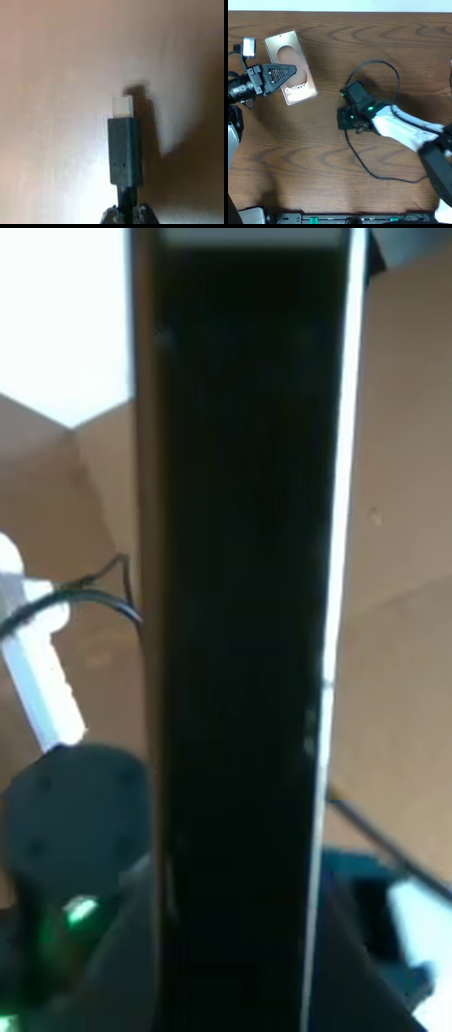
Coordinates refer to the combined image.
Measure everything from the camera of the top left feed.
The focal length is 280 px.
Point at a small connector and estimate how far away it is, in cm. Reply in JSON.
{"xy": [123, 146], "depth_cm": 9.3}
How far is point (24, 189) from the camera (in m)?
0.125
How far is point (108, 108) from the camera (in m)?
0.104
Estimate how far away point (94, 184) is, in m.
0.112
